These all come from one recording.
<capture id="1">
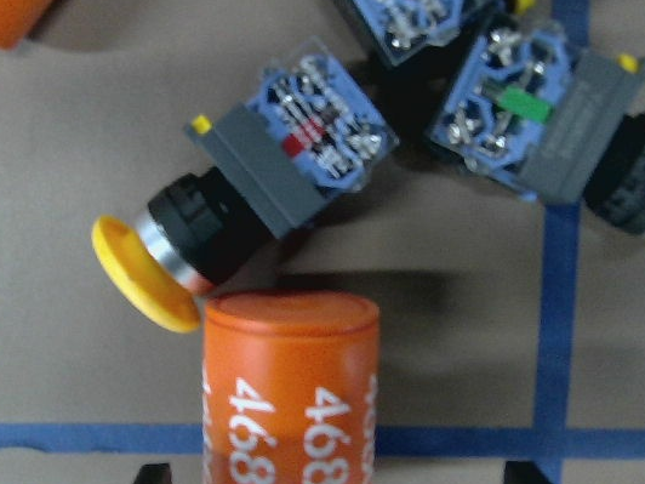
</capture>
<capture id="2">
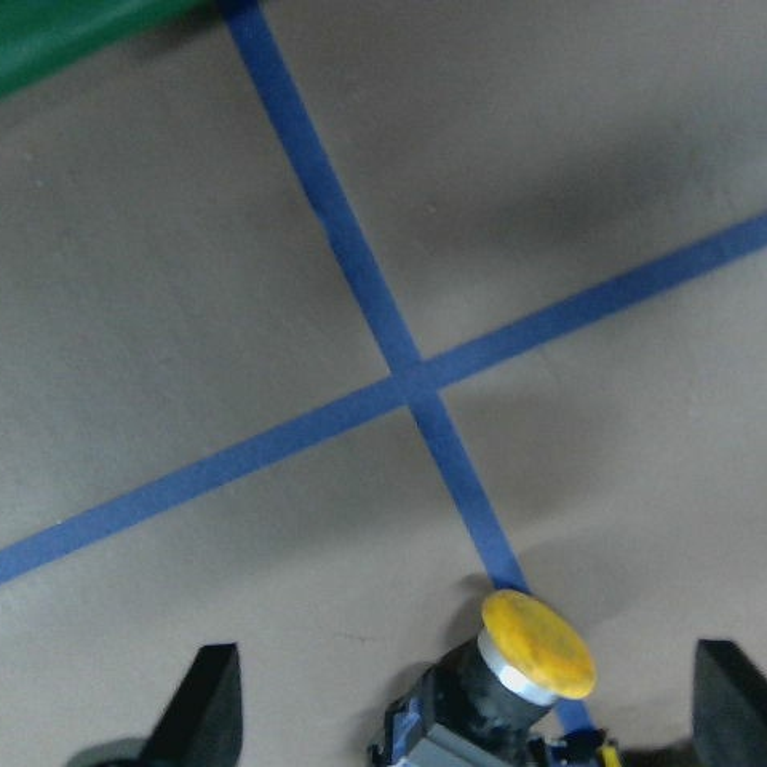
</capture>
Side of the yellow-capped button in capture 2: right.
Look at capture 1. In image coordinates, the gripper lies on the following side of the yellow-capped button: right.
